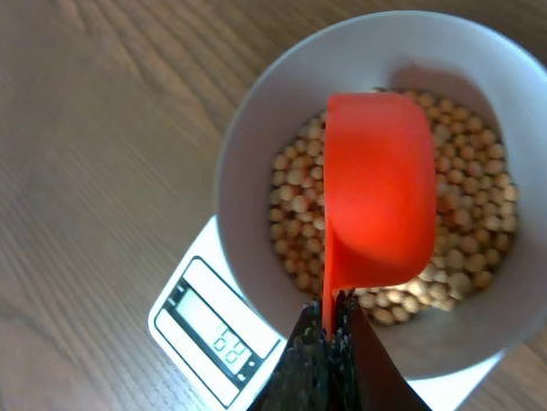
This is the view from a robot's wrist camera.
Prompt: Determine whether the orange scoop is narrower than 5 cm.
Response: yes

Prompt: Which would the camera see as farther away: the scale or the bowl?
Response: the scale

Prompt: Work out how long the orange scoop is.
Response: 5.6 cm

